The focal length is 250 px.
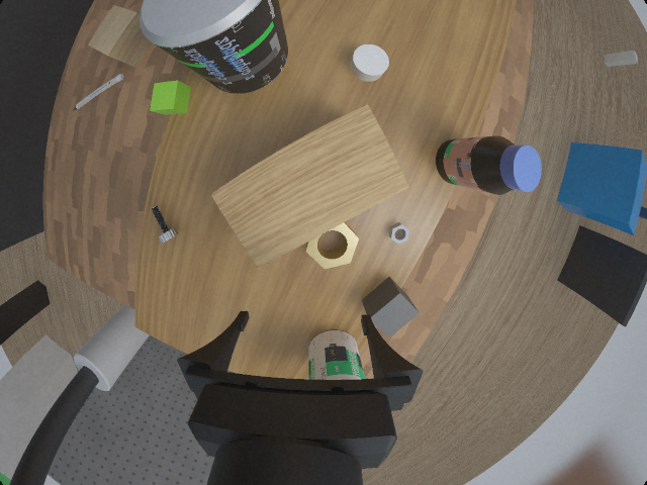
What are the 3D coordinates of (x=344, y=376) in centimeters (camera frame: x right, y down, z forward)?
(1.7, 11.2, 18.8)

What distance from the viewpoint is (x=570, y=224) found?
1017mm

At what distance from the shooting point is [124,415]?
32.2 centimetres

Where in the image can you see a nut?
(338, 254)

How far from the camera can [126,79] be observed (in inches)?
6.25

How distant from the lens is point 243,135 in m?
0.190

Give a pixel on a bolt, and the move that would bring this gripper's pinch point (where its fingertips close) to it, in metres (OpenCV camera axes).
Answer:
[160, 219], offset (-0.139, -0.067, 0.049)

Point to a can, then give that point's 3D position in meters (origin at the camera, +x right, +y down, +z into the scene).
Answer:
(220, 38), at (-0.048, -0.096, 0.083)

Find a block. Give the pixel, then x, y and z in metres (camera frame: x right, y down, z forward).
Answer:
(310,186), at (-0.007, -0.033, 0.145)

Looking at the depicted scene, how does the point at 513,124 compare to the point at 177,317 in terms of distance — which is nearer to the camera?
the point at 513,124

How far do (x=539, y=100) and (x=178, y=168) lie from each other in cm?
152.5

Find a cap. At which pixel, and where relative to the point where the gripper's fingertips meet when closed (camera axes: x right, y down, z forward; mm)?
(369,63), offset (48, -187, 12)

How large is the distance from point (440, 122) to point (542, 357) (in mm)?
2404

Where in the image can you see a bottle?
[488,165]

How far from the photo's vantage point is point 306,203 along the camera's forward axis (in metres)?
0.148

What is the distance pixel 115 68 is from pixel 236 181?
8.78 inches

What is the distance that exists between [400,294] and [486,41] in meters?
0.281

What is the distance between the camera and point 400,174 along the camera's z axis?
0.145 metres

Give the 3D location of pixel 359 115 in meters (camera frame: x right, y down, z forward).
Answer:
(0.021, -0.074, 0.133)

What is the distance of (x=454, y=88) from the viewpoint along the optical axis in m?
0.182

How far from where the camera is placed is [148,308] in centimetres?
23.9

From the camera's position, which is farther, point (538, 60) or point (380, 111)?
point (538, 60)

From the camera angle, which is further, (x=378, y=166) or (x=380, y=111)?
(x=380, y=111)
